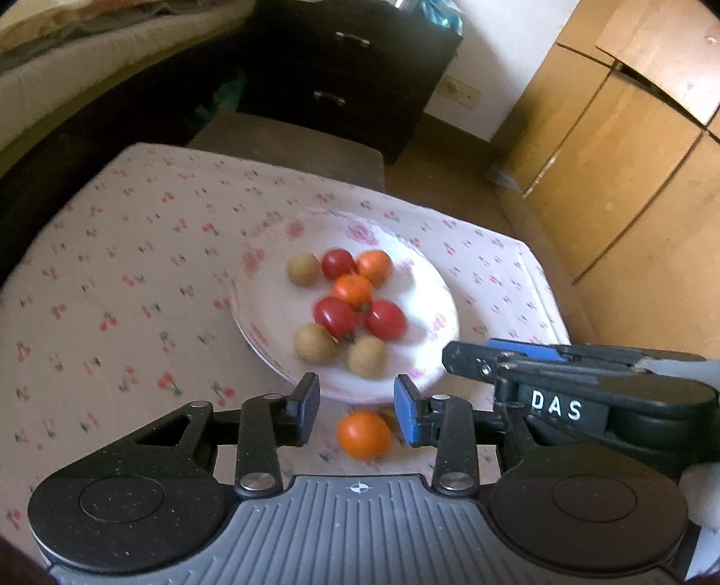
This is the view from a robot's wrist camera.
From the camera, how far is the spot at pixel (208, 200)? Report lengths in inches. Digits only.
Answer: 12
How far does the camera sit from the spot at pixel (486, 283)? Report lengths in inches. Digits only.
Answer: 15
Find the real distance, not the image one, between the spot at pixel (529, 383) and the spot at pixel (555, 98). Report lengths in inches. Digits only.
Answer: 50
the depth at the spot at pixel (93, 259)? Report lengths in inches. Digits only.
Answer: 8
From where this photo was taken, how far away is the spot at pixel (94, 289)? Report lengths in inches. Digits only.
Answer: 8
